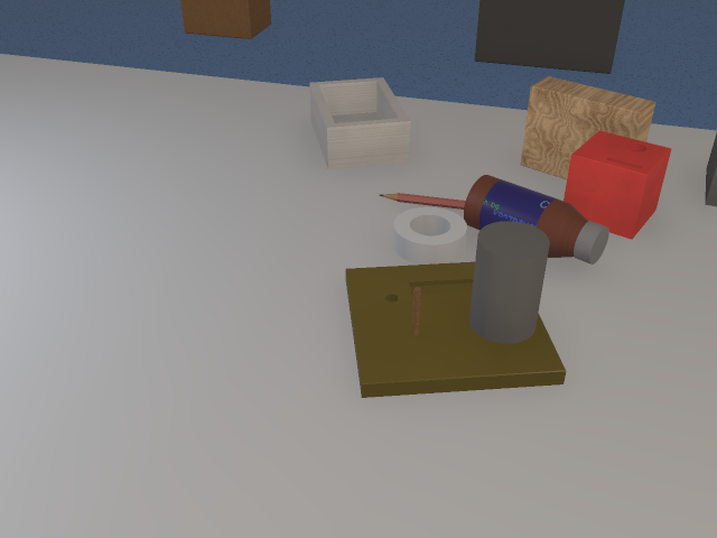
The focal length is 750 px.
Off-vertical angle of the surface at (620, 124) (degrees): 0 deg
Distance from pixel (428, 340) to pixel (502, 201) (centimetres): 15.2 cm
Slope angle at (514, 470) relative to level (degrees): 0 deg
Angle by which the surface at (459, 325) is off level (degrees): 0 deg
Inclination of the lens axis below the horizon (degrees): 34 deg
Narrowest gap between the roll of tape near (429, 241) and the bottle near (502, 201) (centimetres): 0.4 cm
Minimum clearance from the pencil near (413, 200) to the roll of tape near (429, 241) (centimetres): 3.3 cm
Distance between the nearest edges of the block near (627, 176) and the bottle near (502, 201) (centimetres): 3.4 cm
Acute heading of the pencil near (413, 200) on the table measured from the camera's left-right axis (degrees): 14 deg
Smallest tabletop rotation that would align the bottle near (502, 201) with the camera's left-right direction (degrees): 41 deg
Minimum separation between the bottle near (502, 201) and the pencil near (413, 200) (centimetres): 0.9 cm
